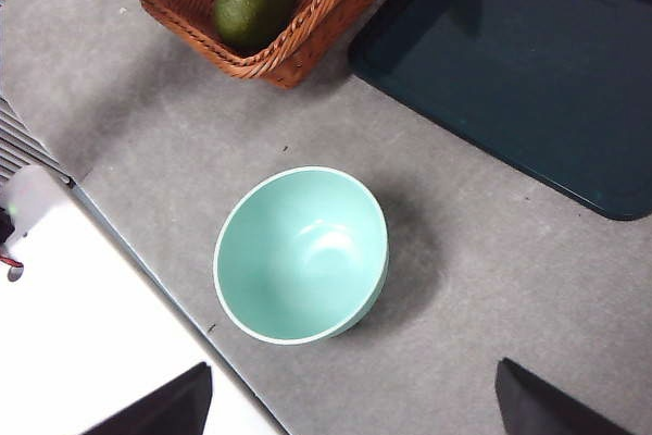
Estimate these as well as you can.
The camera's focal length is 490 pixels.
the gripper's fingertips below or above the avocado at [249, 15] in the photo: Below.
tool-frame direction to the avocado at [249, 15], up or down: Up.
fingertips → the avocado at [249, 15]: 38.0 centimetres.
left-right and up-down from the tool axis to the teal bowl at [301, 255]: Left by 4.0 centimetres and down by 5.9 centimetres.
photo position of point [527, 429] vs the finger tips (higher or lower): Lower.
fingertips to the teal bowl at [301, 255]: 25.0 centimetres.
